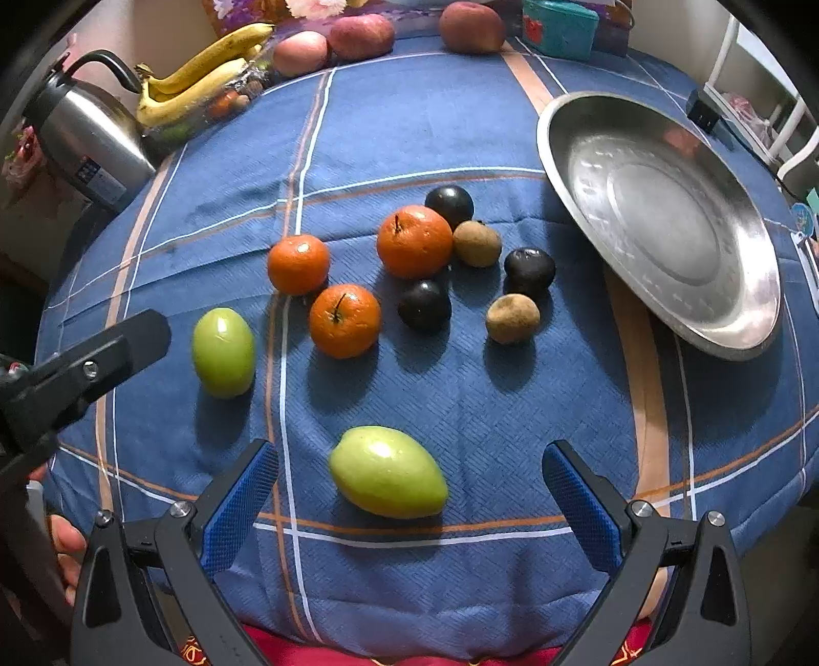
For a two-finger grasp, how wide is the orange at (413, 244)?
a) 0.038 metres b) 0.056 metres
a)
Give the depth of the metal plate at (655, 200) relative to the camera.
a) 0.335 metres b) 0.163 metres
b)
